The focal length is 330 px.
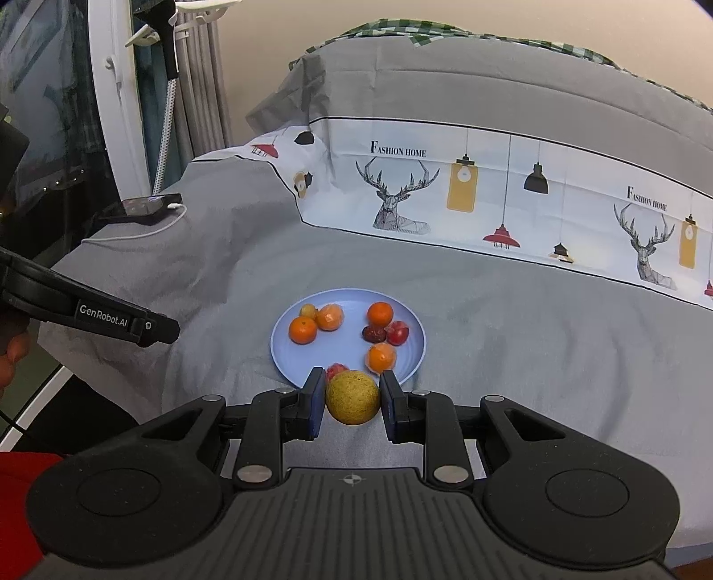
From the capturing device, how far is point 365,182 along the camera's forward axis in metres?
0.756

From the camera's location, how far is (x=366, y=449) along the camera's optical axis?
0.323m

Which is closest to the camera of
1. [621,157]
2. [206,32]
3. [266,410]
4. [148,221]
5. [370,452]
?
[266,410]

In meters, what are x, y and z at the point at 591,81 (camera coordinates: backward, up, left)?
(-0.483, 0.490, -0.534)

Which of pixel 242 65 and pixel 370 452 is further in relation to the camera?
pixel 242 65

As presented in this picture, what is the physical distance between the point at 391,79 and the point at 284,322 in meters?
0.597

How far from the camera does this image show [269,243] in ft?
2.006

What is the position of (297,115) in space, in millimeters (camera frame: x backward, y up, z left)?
(-835, 521, 162)

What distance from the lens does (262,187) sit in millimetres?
589

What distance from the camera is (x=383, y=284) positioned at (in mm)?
551

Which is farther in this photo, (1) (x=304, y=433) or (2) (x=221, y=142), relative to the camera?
(2) (x=221, y=142)

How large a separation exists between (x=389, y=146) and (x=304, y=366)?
1.791 ft

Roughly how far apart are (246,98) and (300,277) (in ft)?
2.743

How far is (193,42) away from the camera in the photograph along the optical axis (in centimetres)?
74.4

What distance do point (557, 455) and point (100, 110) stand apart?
4.439 feet

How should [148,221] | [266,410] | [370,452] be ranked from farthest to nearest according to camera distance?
[148,221] → [370,452] → [266,410]

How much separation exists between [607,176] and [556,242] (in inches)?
8.34

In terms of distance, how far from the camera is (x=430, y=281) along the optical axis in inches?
21.73

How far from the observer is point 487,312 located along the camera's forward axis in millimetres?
488

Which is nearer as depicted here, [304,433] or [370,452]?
[304,433]

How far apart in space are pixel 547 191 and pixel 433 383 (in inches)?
20.70

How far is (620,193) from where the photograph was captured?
1.796 ft

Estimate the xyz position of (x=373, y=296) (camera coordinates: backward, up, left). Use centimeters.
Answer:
(-49.6, 0.4, -2.8)
